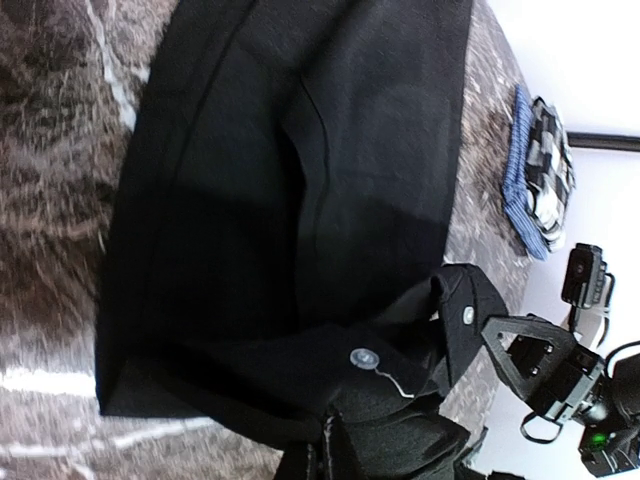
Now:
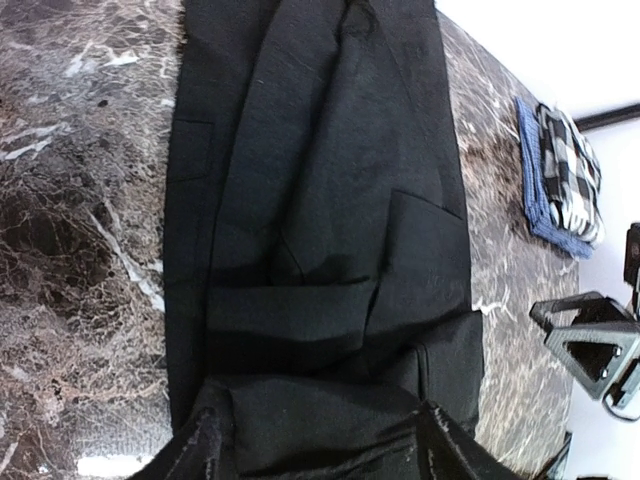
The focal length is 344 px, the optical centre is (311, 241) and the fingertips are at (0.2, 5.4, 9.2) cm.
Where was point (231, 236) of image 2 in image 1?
[242, 62]
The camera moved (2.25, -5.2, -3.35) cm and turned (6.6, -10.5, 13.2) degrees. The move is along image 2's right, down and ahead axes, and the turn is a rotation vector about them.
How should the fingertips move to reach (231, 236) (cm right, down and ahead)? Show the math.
Same point in image 1: (242, 62)
Lens distortion: too large to triangulate
Depth by eye ≈ 17.7 cm
Right of the camera = (x - centre x) * depth / focal length = (231 - 311) * 17.7 / 344 = -4.1 cm
Down from the camera = (y - centre y) * depth / focal length = (236 - 241) * 17.7 / 344 = -0.3 cm
Offset = (right, down, depth) - fingertips = (-4.1, -0.3, 17.7) - (0.2, 5.4, 9.2) = (-4.3, -5.7, 8.5) cm
If I closed now, would that point be between the fingertips? no
